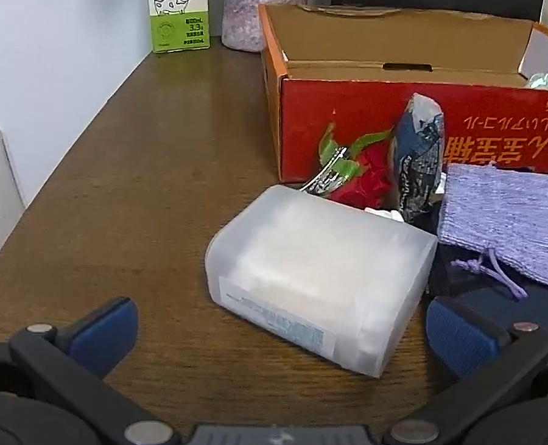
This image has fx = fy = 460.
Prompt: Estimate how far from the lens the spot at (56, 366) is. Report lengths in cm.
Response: 8

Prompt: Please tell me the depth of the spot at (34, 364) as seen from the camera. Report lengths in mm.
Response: 77

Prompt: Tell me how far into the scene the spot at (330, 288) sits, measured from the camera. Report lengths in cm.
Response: 17

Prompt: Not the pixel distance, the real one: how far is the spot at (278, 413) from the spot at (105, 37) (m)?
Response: 0.62

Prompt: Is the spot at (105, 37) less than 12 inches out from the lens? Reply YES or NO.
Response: NO

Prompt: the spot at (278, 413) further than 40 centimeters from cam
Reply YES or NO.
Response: NO

